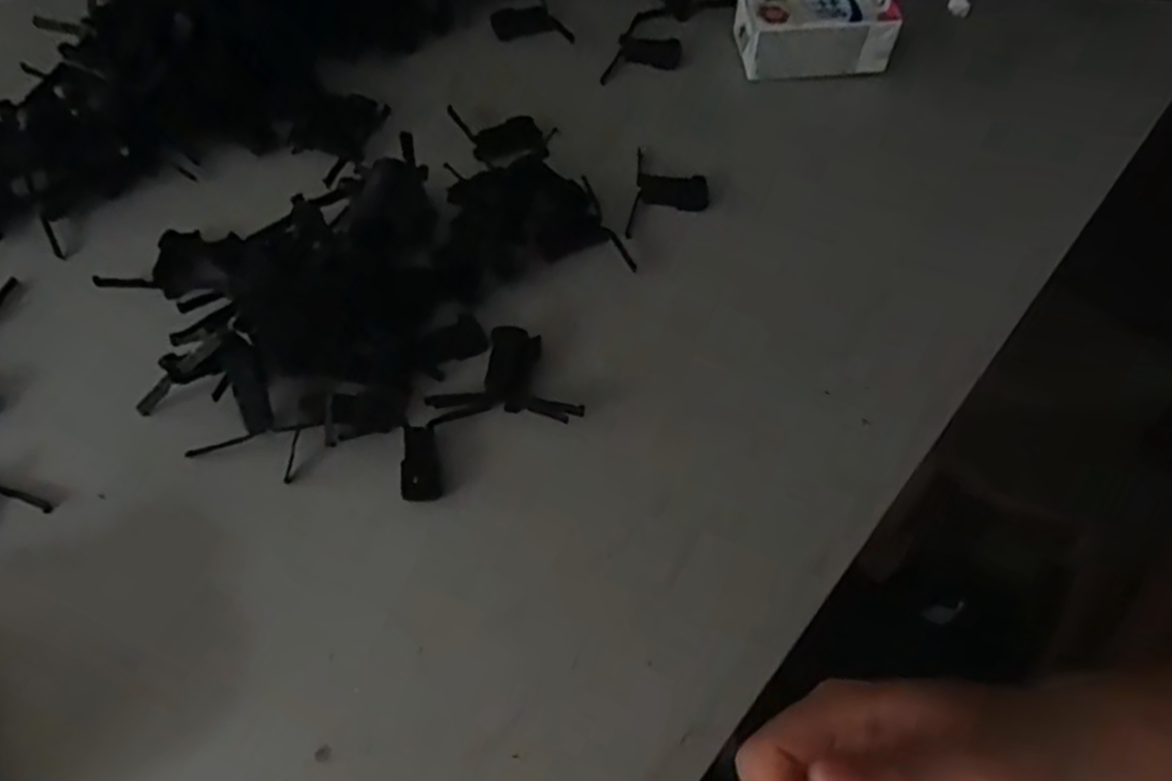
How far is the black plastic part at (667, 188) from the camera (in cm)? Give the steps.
Opposite edges: (626, 238), (706, 178)
True span ~ 6.6 cm
Apparent span = sqrt((706 - 626)**2 + (238 - 178)**2) = 100 px
Focal length ~ 790 px
Distance = focal length * true span / apparent span = 790 * 6.6 / 100 = 52.1 cm
